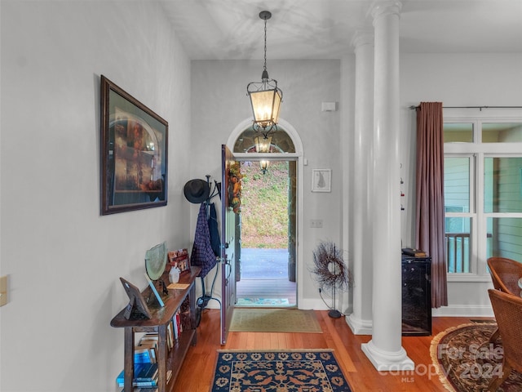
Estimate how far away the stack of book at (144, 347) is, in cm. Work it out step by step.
Endpoints: (146, 333), (146, 362)
True size ≈ 21.1 cm
Apparent size = 362 - 333 = 29 px
Focal length ≈ 270 px
Depth = focal length × true size / apparent size = 270 × 21.1 / 29 = 196.4 cm
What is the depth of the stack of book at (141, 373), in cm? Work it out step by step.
Endpoints: (116, 378), (157, 378)
True size ≈ 27.3 cm
Apparent size = 157 - 116 = 41 px
Depth = focal length × true size / apparent size = 270 × 27.3 / 41 = 179.8 cm
